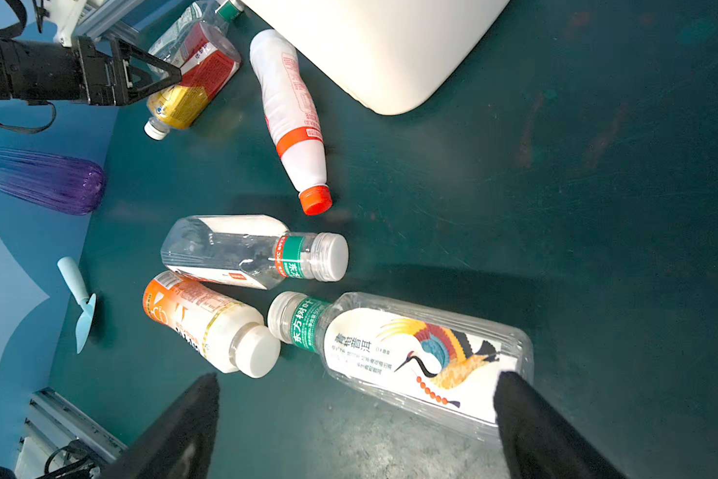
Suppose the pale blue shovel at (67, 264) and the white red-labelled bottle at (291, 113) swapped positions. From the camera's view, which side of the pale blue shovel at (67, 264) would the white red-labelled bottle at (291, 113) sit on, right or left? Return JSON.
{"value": "left"}
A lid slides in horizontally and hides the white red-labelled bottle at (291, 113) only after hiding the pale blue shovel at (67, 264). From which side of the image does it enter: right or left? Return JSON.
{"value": "left"}
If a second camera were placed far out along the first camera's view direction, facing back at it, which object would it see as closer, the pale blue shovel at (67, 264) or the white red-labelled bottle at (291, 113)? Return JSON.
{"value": "the pale blue shovel"}
